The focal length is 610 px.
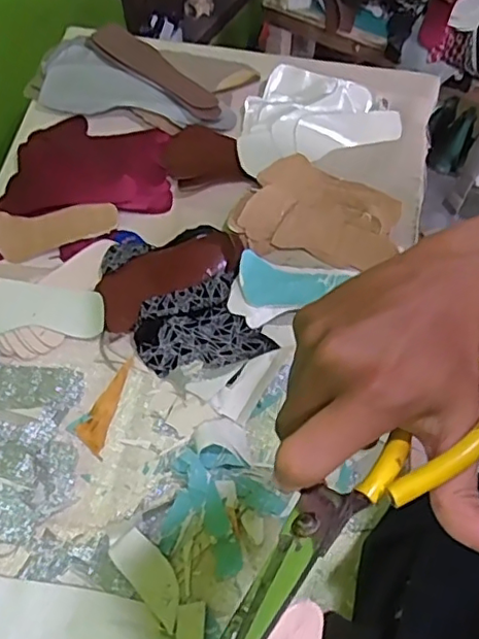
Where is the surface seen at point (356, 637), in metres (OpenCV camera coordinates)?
(0.084, 0.228, 0.425)

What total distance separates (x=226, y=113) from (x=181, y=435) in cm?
50.3

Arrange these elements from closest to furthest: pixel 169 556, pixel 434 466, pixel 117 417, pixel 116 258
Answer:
1. pixel 434 466
2. pixel 169 556
3. pixel 117 417
4. pixel 116 258

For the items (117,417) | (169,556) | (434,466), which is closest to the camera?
(434,466)

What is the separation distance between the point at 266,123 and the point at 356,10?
517 mm

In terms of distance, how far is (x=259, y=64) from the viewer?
0.972m

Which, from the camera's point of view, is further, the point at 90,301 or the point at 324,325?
the point at 90,301

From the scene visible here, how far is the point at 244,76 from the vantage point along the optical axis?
3.155 ft

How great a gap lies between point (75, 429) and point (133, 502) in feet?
0.365

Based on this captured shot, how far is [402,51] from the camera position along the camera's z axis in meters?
1.172

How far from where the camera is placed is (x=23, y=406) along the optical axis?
2.356ft

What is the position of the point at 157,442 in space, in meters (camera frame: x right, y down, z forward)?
(-0.096, 0.144, 0.709)

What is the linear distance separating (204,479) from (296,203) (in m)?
0.392

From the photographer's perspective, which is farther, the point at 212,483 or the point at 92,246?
the point at 92,246

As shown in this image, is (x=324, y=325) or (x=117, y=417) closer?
(x=324, y=325)

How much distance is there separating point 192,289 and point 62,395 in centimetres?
20.3

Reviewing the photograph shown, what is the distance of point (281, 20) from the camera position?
1.280 metres

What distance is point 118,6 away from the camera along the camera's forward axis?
1.329 metres

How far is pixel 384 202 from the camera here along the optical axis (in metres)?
0.813

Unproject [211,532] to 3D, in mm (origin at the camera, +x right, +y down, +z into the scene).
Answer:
(-30, 230, 652)

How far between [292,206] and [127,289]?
252 millimetres

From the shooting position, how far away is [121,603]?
2.037 feet

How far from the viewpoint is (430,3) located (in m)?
1.160
